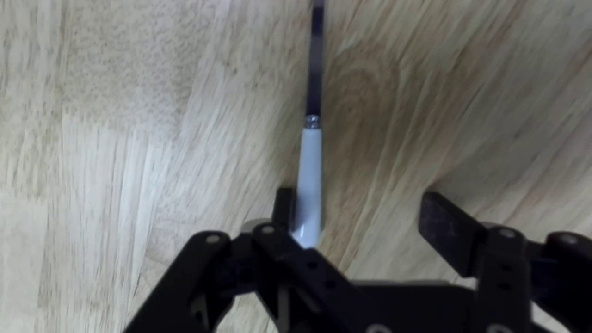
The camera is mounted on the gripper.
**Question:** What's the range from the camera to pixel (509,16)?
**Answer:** 13.1 centimeters.

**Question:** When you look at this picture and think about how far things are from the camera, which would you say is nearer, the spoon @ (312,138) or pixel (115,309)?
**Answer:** The spoon @ (312,138).

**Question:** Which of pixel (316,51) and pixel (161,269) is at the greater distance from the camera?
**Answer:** Pixel (161,269).

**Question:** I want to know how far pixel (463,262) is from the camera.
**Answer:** 13.1 centimeters.

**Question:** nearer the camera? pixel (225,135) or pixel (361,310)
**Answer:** Pixel (361,310).

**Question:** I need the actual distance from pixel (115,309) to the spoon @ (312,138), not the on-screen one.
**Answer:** 15.6 centimeters.

